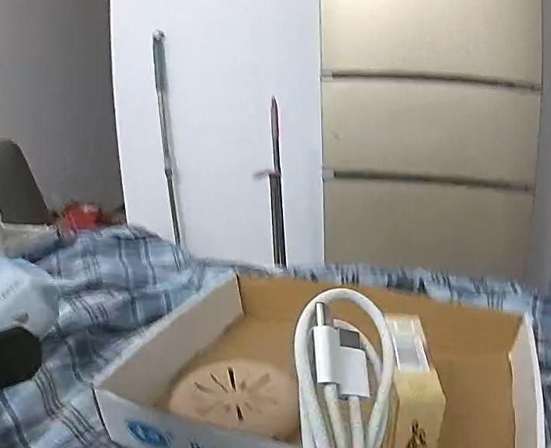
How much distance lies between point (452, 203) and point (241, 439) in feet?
3.308

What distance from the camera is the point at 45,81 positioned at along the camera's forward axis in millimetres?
2944

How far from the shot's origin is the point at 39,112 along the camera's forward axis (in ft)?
9.588

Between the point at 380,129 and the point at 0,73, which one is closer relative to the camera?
the point at 380,129

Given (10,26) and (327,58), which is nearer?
(327,58)

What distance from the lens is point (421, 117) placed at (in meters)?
1.079

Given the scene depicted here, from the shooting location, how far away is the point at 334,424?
10.9cm

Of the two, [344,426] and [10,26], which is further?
[10,26]

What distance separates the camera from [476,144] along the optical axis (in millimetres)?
1055

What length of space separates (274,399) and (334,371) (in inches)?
6.46

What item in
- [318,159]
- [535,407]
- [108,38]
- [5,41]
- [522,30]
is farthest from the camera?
[108,38]

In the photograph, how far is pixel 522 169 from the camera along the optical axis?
1034 mm

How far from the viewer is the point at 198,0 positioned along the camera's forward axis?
64.83 inches

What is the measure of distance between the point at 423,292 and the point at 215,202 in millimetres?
1491

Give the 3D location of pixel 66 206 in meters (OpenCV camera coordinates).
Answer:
(-1.493, -0.196, 3.235)

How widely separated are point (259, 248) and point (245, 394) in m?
1.571

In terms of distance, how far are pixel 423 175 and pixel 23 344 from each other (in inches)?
42.45

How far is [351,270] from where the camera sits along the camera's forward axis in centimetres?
44.0

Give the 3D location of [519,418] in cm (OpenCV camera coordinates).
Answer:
(14.6, 11.0, 24.2)

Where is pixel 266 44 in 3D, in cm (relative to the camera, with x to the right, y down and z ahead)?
(-4.1, -64.1, 162.7)

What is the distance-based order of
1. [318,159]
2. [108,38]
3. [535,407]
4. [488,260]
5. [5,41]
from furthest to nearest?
[108,38] > [5,41] > [318,159] > [488,260] > [535,407]

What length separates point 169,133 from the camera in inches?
71.73

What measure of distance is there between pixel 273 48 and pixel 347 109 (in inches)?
24.89
